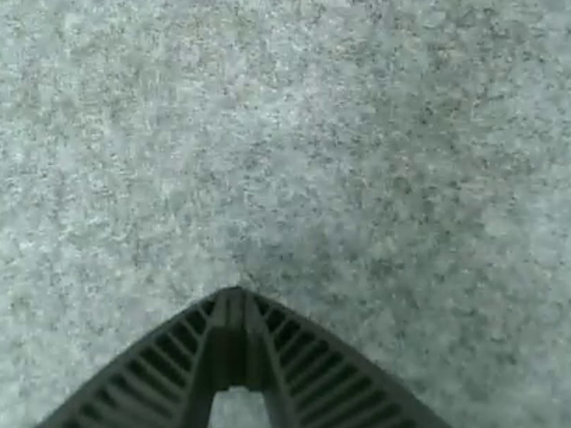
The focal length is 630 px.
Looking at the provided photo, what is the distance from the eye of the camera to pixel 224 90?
6.70 inches

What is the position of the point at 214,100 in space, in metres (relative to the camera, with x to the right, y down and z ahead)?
(-0.019, -0.031, 0.170)

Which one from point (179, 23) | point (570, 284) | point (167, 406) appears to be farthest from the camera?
point (179, 23)

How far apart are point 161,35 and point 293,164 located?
0.053m

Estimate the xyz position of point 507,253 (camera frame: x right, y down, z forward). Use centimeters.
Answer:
(5.5, 1.0, 15.7)

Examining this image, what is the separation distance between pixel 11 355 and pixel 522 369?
0.400 feet

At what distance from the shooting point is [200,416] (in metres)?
0.106

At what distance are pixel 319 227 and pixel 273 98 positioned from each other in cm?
3.8

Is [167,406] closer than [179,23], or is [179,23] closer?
[167,406]

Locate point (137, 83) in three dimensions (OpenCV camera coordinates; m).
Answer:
(-0.040, -0.036, 0.172)

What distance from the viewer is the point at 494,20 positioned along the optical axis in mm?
173

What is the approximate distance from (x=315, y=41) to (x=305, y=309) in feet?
0.241

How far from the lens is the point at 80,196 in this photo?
16.4cm

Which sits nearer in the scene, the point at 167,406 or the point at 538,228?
the point at 167,406

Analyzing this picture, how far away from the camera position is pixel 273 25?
17.4 centimetres

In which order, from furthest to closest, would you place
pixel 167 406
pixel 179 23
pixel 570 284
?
1. pixel 179 23
2. pixel 570 284
3. pixel 167 406

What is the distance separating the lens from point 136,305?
0.513 ft

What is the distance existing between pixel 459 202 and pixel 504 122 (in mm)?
25

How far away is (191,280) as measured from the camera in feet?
0.517

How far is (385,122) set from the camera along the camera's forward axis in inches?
6.55

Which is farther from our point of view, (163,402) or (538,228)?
(538,228)

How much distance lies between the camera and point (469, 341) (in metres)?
0.151

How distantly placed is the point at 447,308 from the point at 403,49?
0.070 metres
